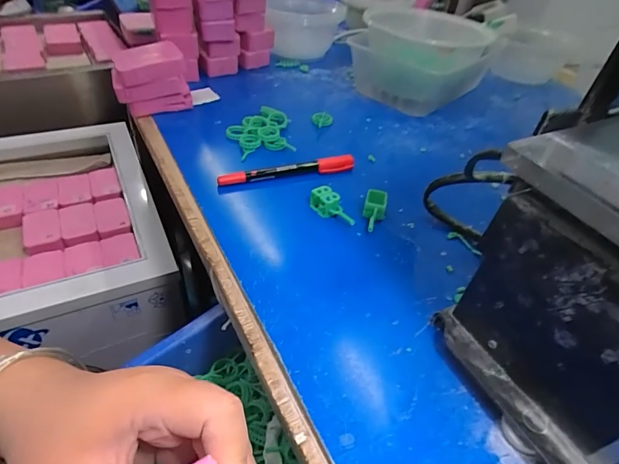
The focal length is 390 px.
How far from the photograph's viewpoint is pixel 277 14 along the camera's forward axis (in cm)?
55.0

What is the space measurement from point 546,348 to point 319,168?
0.827ft

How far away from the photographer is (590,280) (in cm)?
17.4

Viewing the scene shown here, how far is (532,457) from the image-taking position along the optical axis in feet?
0.71

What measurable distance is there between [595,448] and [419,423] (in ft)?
0.27

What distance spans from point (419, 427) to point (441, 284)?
11.6cm

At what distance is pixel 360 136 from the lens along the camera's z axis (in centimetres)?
46.0

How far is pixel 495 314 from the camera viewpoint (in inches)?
9.18

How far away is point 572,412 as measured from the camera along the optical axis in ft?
0.68

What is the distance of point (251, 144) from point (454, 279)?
240 millimetres

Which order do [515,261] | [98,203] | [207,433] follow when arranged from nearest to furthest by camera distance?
[207,433]
[515,261]
[98,203]

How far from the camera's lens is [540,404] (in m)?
0.22

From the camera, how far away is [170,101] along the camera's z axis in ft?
1.49

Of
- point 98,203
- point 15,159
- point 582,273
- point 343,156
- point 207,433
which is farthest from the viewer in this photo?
point 15,159

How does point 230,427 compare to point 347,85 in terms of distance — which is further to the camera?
point 347,85

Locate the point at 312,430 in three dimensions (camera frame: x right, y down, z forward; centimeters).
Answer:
(0.1, 11.0, 21.6)

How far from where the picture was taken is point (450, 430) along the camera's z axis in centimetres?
22.2

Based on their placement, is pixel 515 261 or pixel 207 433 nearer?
pixel 207 433

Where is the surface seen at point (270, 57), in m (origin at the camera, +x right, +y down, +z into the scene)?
(-0.059, -0.261, 0.592)

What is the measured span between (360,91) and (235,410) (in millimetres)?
501

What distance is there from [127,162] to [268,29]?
0.30 m

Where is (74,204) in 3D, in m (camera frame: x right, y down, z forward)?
(-0.347, -0.041, 0.570)

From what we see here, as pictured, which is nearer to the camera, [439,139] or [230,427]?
[230,427]
